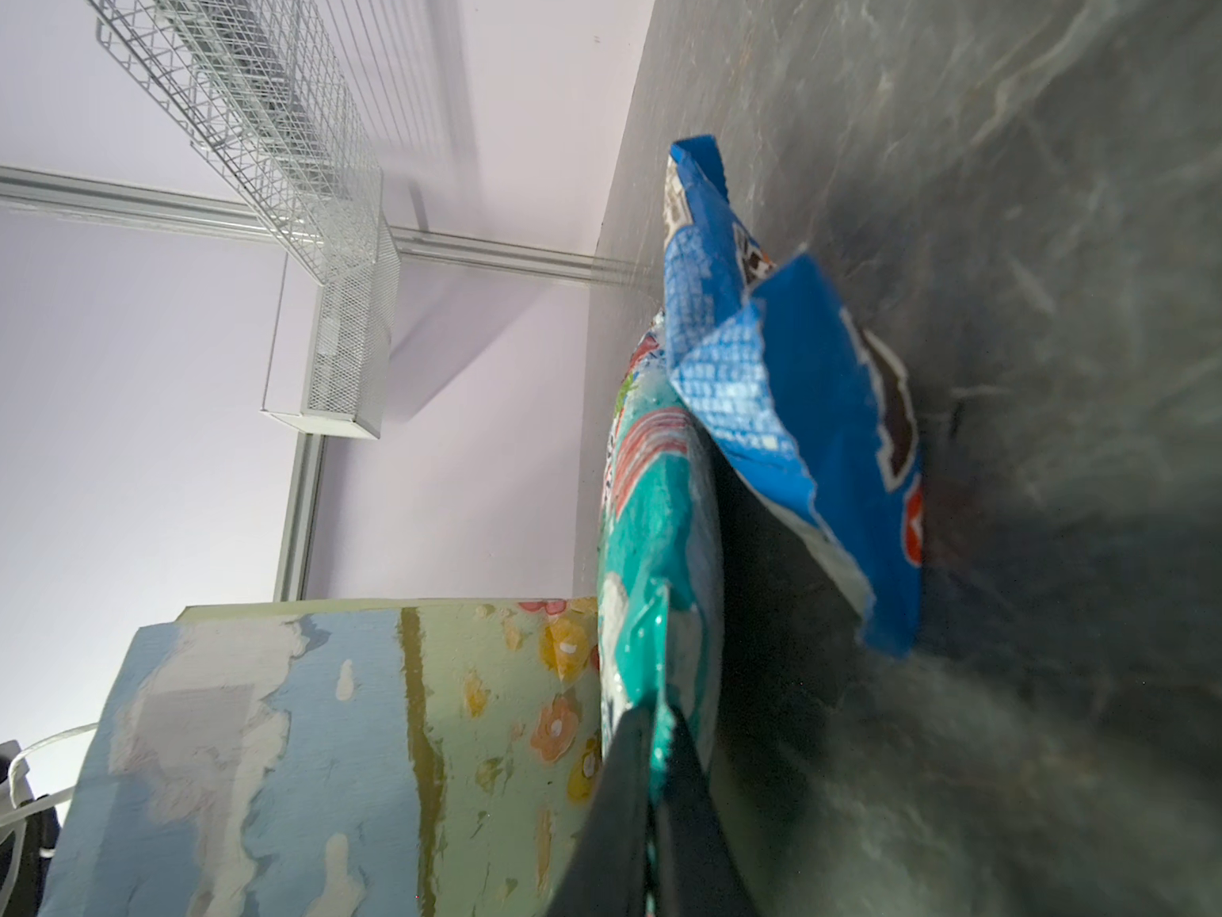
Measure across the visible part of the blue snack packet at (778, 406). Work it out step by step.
Actual size ≈ 2.6 cm
Endpoints: (721, 450), (872, 336)
Size in pixels = √((872 − 721)² + (450 − 336)²) = 189 px
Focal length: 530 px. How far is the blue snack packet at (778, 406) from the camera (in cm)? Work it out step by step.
Depth = focal length × actual size ÷ size in pixels = 530 × 2.6 ÷ 189 = 7.3 cm
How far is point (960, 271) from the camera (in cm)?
8.5
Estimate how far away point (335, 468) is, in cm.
76.5
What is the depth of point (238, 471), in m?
0.743
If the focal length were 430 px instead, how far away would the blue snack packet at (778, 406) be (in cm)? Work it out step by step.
Depth = focal length × actual size ÷ size in pixels = 430 × 2.6 ÷ 189 = 5.9 cm
